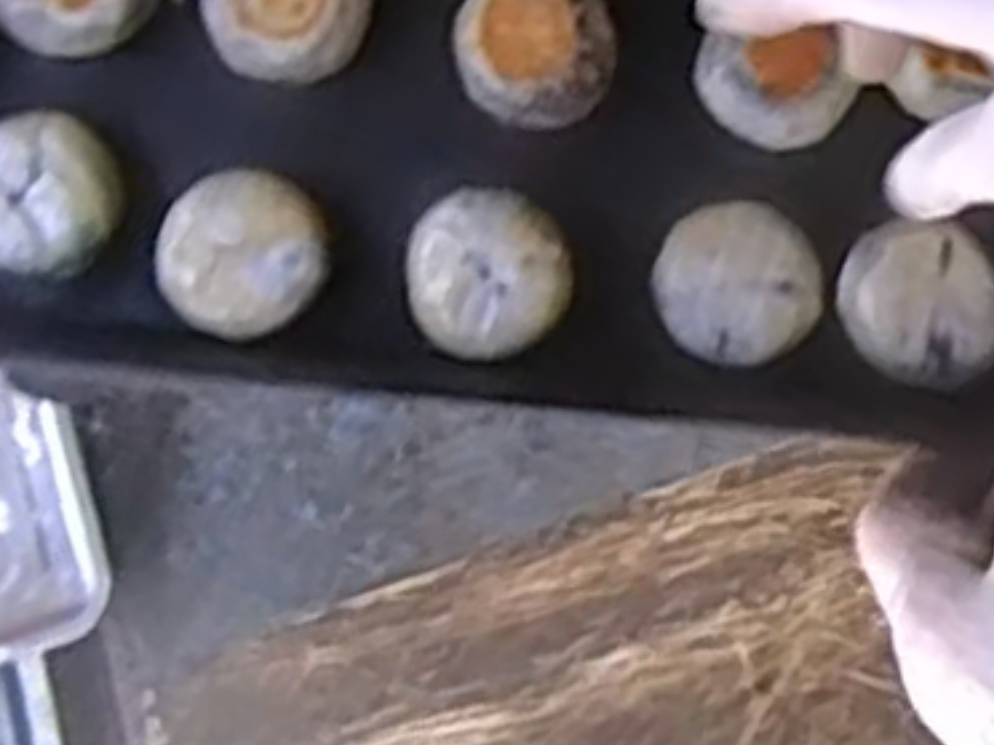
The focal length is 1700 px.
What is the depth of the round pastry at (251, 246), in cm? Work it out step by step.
Opposite edges: (153, 256), (329, 256)
Actual size ~ 5.7 cm
Apparent size = 329 - 153 = 176 px
Depth = focal length * actual size / apparent size = 1700 * 5.7 / 176 = 55.1 cm
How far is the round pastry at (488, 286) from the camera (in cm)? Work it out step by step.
Opposite edges: (488, 189), (488, 363)
Actual size ~ 5.7 cm
Apparent size = 363 - 189 = 174 px
Depth = focal length * actual size / apparent size = 1700 * 5.7 / 174 = 55.7 cm
